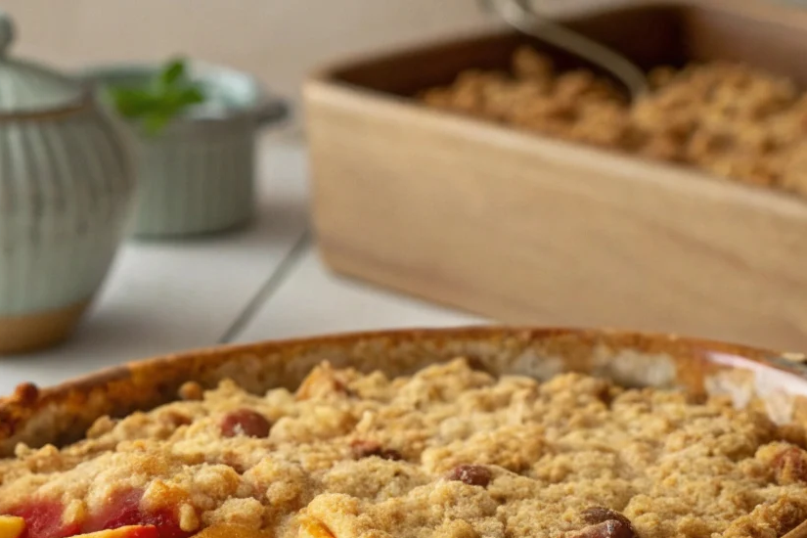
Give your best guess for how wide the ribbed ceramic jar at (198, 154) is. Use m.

0.08m

